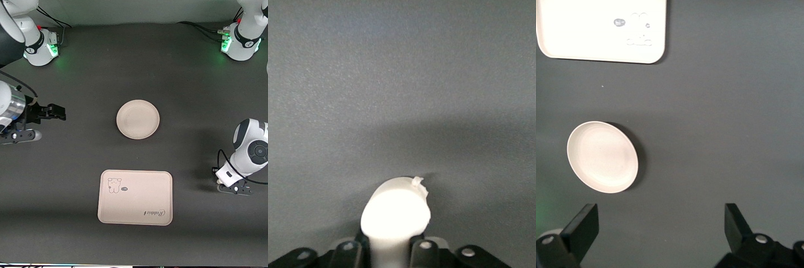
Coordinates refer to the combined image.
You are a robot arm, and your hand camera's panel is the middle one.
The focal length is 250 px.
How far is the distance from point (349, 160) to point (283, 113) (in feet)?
0.16

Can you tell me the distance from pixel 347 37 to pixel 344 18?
1.1 cm

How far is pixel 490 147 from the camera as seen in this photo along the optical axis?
0.15m

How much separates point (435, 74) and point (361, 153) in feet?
0.21

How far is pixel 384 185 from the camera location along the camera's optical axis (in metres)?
0.15

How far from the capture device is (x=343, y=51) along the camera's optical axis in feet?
0.49

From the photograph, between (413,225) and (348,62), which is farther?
(348,62)

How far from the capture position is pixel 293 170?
156mm

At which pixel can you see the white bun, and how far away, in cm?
[395,212], 12.4 cm

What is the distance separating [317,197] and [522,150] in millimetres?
130

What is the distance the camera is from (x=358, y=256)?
11.5cm

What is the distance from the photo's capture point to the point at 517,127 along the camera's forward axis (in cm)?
15.1

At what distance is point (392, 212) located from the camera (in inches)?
4.88

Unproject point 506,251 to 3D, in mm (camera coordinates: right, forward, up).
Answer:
(68, 158, -76)

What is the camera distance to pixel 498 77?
0.15 metres

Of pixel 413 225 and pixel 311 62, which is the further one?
pixel 311 62

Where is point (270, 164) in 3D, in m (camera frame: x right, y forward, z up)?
(-0.081, 0.156, -0.019)
